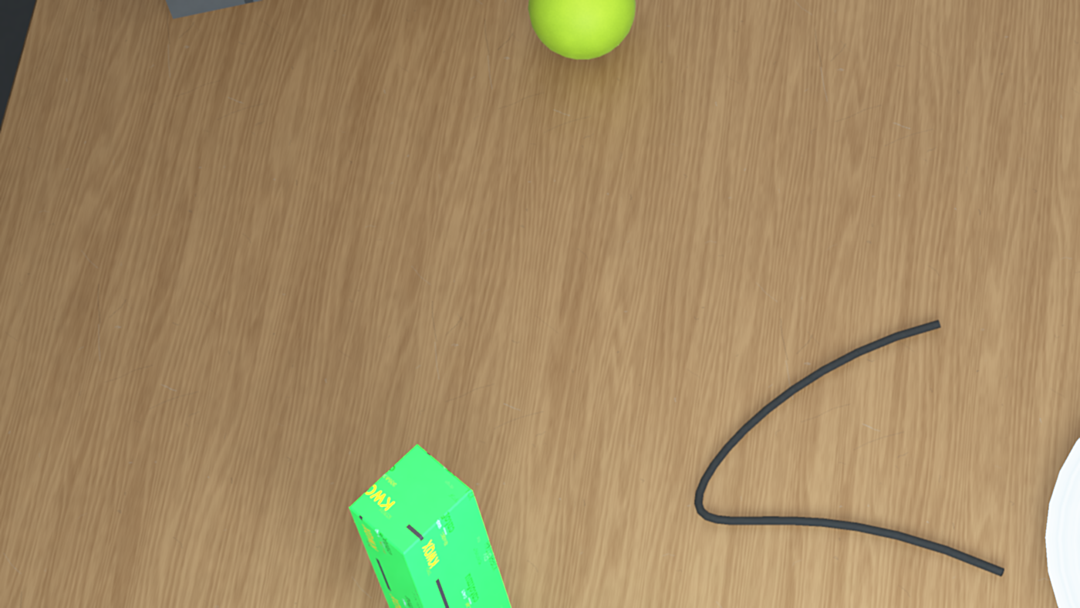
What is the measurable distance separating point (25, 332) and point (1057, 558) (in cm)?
61.5

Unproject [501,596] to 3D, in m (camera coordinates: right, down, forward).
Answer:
(-0.020, 0.151, 1.607)

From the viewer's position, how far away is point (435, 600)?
1554 mm

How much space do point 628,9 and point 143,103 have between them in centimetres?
30.5

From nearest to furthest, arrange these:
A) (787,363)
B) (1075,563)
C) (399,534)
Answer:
1. (399,534)
2. (1075,563)
3. (787,363)

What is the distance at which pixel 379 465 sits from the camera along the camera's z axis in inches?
68.80

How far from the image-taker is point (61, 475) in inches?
69.81

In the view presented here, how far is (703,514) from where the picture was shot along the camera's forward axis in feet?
5.570

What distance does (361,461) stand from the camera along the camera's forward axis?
1750 mm

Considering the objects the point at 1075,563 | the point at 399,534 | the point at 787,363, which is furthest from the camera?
the point at 787,363

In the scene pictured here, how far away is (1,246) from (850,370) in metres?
0.515

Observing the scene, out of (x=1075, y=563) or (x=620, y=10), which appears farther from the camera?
(x=620, y=10)

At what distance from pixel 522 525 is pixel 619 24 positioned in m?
0.318

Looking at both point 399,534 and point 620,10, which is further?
point 620,10

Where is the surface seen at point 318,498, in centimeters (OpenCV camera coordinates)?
(-12.4, 10.8, 174.2)

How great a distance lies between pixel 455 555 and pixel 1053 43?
530 millimetres

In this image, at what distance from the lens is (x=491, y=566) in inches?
62.13

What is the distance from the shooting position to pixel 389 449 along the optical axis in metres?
1.752

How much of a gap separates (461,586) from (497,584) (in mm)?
34

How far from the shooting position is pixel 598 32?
1.836 meters

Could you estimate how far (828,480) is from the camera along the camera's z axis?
1.703 m

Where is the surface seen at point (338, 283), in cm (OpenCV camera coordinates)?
(-11.7, -1.2, 181.6)

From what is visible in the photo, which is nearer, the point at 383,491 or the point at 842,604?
the point at 383,491
